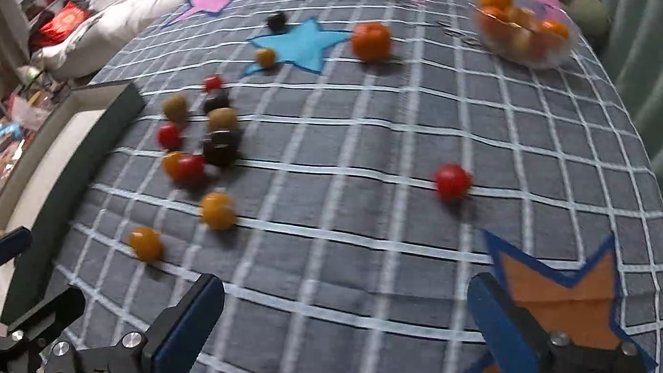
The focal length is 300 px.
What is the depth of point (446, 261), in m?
0.147
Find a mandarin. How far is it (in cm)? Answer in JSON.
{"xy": [371, 42], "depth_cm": 22.6}
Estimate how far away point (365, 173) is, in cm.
18.1
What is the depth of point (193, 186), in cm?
19.1
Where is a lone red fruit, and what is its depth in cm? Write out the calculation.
Pixel: (451, 180)
Opposite edges: (447, 163), (459, 197)
Size in pixels = sqrt((459 - 447)^2 + (197 - 163)^2) = 36 px
Actual size ≈ 2.0 cm
Depth = focal length * actual size / size in pixels = 300 * 2.0 / 36 = 16.7 cm
